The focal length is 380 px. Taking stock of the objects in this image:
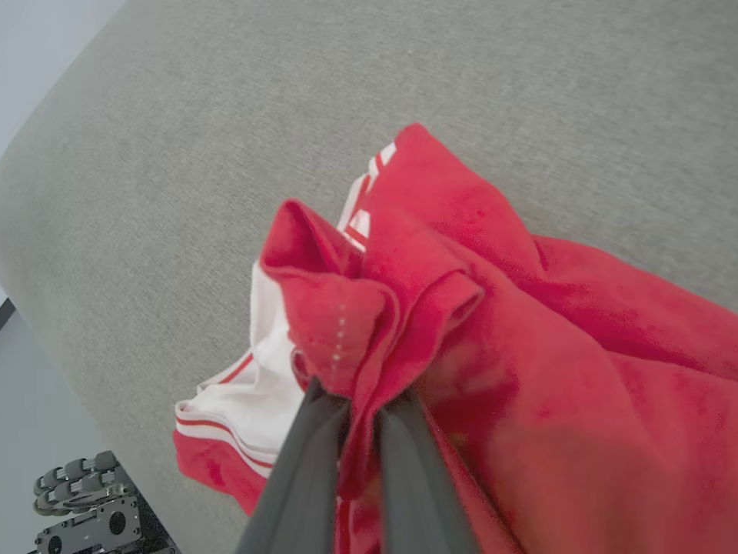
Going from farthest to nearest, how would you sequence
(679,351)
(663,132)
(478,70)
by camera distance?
(478,70) → (663,132) → (679,351)

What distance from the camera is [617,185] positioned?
161 mm

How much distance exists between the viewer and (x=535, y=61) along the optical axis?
0.20m

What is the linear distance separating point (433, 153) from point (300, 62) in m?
0.14

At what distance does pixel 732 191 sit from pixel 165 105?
1.136ft

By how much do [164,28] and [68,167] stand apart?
0.16m

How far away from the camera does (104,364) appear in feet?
0.79

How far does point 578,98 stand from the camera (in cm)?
18.0

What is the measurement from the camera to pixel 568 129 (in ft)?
0.58

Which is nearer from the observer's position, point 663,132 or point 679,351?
point 679,351

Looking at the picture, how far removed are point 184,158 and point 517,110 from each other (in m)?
0.21

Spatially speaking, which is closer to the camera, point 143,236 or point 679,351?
point 679,351

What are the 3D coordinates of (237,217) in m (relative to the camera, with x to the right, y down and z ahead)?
(-0.079, -0.036, 0.225)

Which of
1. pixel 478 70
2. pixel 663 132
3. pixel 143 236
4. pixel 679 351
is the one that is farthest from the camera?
pixel 143 236

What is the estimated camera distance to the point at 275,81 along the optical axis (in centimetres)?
25.1

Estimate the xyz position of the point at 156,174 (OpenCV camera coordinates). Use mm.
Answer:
(-153, -74, 265)

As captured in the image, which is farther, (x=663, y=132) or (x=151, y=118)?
(x=151, y=118)

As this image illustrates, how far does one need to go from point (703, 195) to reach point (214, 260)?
236mm

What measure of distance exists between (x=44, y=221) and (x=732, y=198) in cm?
44.6

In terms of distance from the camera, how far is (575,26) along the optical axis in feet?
0.65

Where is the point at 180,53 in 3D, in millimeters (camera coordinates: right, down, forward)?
(-160, -190, 309)

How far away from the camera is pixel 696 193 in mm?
151

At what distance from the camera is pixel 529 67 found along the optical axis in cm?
19.5
